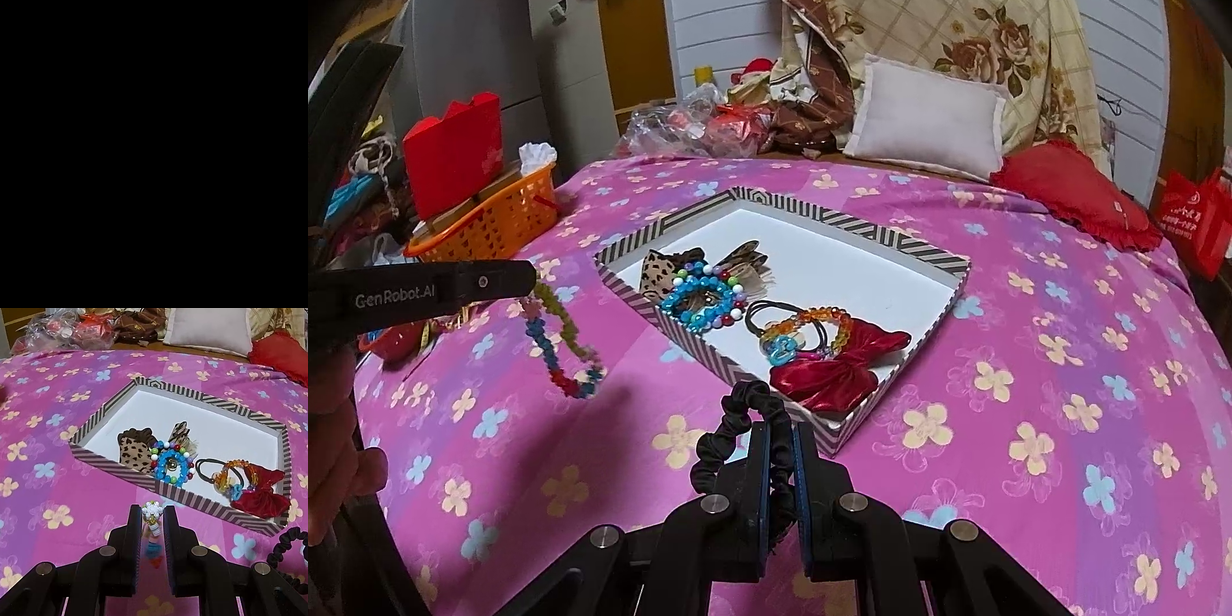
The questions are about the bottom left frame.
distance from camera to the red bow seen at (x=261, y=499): 255 mm
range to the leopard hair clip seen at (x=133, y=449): 283 mm
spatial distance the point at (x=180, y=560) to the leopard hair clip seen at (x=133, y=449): 217 mm
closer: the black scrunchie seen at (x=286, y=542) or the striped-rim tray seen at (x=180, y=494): the black scrunchie
